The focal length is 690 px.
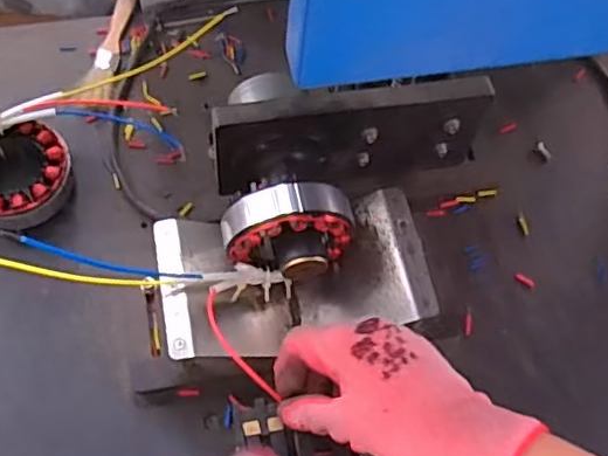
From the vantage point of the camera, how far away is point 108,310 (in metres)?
0.509

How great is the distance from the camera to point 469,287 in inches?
21.50

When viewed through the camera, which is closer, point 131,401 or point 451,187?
point 131,401

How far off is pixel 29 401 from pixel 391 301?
0.847ft

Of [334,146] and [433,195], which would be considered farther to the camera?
[433,195]

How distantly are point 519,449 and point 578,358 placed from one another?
22.5 cm

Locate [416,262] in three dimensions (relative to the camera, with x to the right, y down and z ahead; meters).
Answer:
(0.077, 0.024, 0.478)

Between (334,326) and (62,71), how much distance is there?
0.362 m

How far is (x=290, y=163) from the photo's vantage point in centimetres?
48.2

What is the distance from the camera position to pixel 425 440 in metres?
0.351

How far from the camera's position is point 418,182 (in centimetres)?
58.0

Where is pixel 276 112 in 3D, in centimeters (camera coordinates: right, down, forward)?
(-1.8, -7.6, 45.3)

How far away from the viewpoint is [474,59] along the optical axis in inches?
9.17

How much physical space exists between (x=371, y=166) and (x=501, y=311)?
150mm

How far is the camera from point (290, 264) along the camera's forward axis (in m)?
0.441

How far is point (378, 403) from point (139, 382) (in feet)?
0.637

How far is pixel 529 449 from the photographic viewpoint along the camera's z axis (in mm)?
333

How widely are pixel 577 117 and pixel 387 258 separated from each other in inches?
10.20

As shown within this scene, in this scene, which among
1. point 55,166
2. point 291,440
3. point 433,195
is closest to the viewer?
point 291,440

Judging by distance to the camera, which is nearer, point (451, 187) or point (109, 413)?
point (109, 413)

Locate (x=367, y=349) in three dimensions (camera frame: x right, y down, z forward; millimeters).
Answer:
(34, 66, 378)

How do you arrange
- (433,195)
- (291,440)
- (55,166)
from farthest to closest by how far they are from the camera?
(433,195)
(55,166)
(291,440)

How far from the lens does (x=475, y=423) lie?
0.341 metres
